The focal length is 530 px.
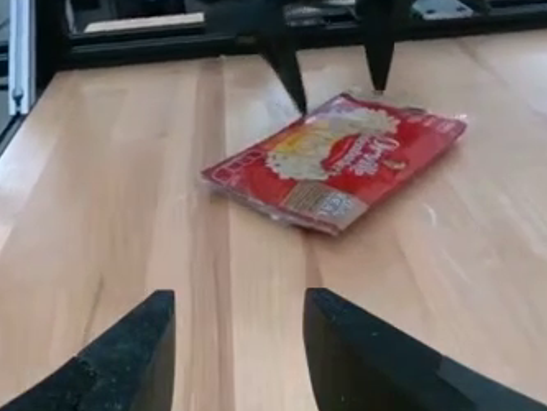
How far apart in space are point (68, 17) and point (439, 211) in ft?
1.417

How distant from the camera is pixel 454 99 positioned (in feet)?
1.495

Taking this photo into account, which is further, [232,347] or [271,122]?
[271,122]

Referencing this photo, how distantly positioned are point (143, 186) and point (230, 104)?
0.461 feet

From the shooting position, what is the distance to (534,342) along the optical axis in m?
0.248

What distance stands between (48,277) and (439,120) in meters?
0.292

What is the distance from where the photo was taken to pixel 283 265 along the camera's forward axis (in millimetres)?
289

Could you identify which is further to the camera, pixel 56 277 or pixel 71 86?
pixel 71 86

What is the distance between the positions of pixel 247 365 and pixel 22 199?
21.0 cm

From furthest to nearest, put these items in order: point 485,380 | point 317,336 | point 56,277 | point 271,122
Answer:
point 271,122
point 56,277
point 317,336
point 485,380

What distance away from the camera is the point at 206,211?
33.0 centimetres

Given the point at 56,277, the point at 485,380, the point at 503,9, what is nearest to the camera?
the point at 485,380

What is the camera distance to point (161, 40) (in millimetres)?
562

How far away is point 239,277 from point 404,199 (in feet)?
0.395

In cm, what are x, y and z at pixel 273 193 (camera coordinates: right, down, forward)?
(-0.2, -0.8, 33.7)

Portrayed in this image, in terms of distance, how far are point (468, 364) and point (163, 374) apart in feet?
0.616

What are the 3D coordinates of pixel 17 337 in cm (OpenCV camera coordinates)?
(-12.5, 6.5, 24.2)

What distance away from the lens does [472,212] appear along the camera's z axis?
0.328 meters

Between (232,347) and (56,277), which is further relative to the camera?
(56,277)

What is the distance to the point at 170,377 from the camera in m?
0.089

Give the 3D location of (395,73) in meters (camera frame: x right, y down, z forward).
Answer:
(0.106, -0.119, 0.506)

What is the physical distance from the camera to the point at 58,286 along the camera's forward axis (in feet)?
0.896

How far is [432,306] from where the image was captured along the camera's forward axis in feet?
0.869
